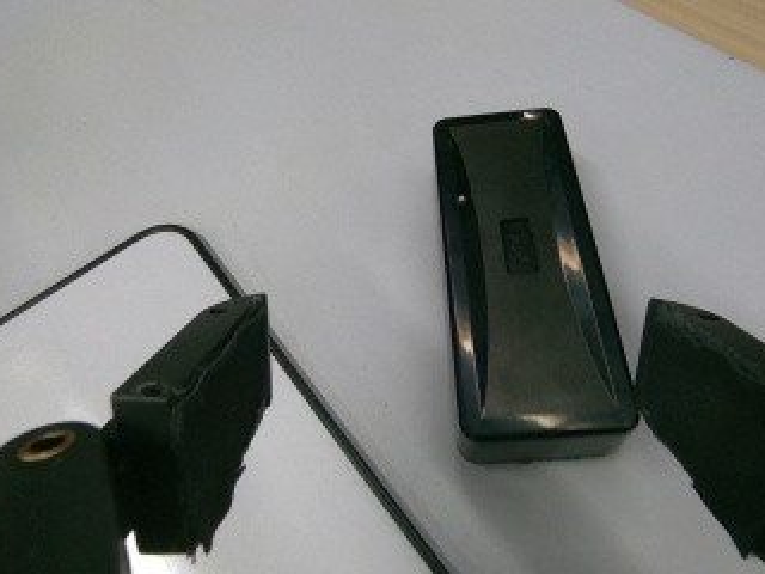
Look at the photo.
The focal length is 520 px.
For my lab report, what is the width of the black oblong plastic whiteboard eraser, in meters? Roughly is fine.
0.05
